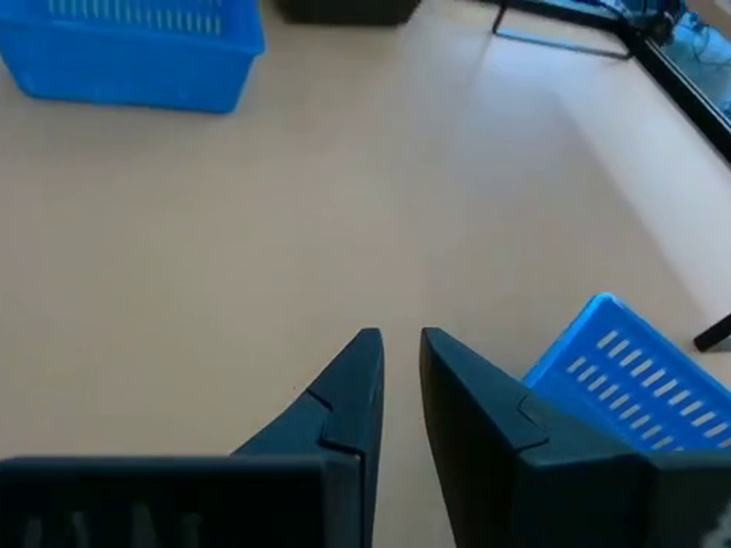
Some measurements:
What depth does the camera see pixel (198, 247) at? (Unit: centimetres) Reply in plain English. Answer: 26.7 centimeters or so.
How big is the depth gap between pixel (603, 238) and pixel (504, 324)? (Unit: centimetres) Reply in plain English. Answer: 8.0 centimeters behind.
Depth of pixel (716, 241) from the viewer? (Unit: centimetres) Reply in plain English. Answer: It's roughly 41.5 centimeters from the lens.
